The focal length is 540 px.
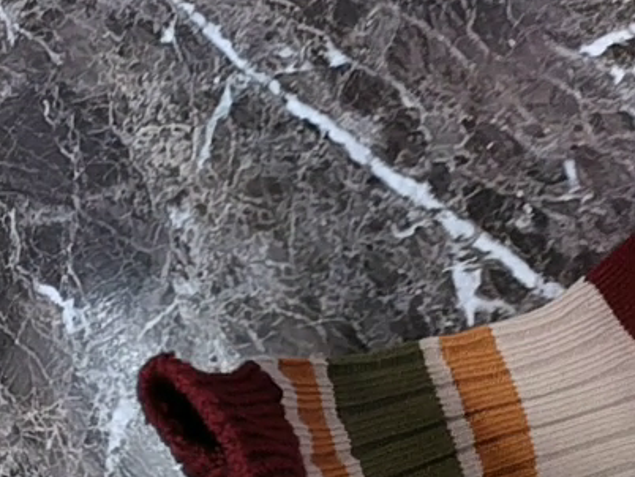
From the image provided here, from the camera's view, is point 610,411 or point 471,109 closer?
point 610,411

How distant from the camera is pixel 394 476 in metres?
0.136

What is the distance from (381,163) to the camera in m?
0.181

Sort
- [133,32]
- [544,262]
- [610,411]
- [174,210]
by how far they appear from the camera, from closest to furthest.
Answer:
[610,411] < [544,262] < [174,210] < [133,32]

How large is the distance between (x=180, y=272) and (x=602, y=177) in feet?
0.490

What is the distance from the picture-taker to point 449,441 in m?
0.145

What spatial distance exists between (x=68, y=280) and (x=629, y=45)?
9.22 inches

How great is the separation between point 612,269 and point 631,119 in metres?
0.061

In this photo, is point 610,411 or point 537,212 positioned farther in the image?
point 537,212

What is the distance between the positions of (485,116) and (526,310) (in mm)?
68

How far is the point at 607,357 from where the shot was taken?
0.148 meters

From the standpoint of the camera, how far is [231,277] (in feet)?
0.580

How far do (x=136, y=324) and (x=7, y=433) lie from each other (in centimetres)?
7.0

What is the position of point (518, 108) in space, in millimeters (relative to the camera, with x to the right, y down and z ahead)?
(72, -46, 180)

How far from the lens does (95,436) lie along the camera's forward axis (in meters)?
0.167

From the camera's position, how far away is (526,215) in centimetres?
17.0

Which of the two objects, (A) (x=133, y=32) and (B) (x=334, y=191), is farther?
(A) (x=133, y=32)

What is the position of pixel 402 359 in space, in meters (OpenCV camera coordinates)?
(0.025, 0.035, 0.154)

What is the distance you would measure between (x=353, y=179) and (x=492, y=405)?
0.085m

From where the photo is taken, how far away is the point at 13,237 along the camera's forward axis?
19.2 cm

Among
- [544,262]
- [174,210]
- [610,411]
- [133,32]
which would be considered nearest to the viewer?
[610,411]

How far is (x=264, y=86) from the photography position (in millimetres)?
195

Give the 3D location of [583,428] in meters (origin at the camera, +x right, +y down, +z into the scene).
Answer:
(0.081, 0.057, 0.144)
